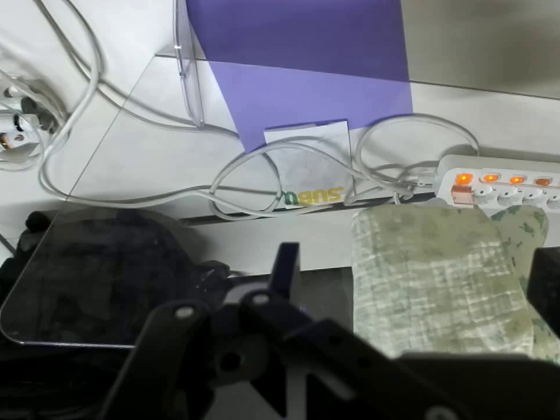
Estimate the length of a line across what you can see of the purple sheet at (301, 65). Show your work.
True size ~ 25.7 cm
Edge pixels: (215, 75), (405, 53)
Size in the image = sqrt((405 - 215)**2 + (75 - 53)**2) = 191 px
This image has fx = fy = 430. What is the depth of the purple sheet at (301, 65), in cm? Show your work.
Distance = focal length * true size / size in the image = 430 * 25.7 / 191 = 57.9 cm
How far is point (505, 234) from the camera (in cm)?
35.5
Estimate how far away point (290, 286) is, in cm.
12.6
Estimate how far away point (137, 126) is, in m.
0.63
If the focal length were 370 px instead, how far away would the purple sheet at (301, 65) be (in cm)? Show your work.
Distance = focal length * true size / size in the image = 370 * 25.7 / 191 = 49.8 cm
